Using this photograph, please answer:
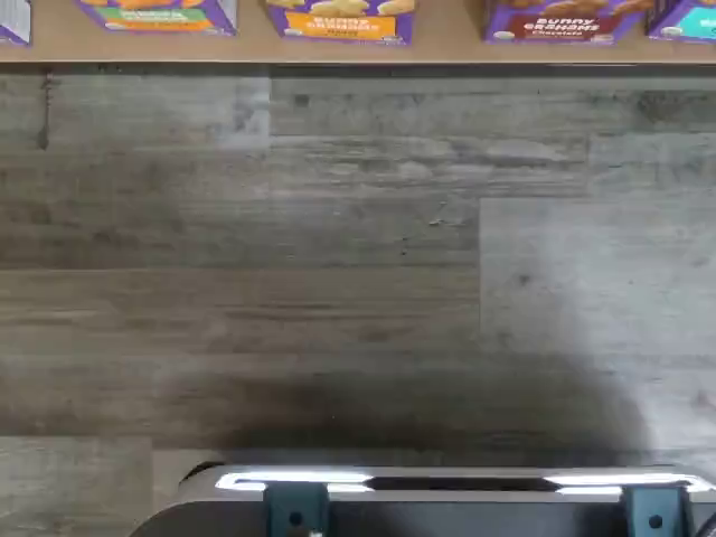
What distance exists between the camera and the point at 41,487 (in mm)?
807

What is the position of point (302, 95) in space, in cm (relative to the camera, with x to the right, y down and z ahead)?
(-7.7, -21.8, 79.6)

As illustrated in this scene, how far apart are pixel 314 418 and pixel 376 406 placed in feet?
0.244

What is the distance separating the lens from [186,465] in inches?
31.56

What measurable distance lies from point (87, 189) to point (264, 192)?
0.686 feet

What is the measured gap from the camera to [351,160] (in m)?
0.794

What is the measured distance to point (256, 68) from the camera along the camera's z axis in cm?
79.7

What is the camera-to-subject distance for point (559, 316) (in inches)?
31.08

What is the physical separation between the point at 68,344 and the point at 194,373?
0.153 meters

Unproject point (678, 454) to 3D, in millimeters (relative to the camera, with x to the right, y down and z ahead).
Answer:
(360, 201, 787)

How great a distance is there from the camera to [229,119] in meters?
0.798

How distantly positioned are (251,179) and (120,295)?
0.208 m

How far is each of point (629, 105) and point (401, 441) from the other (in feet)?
1.547

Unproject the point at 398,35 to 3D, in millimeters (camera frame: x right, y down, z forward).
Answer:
(32, -250, 690)

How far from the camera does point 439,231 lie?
0.792 meters

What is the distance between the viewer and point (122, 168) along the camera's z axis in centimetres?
80.1

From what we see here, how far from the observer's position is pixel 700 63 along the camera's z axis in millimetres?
728

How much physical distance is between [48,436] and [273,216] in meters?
0.374
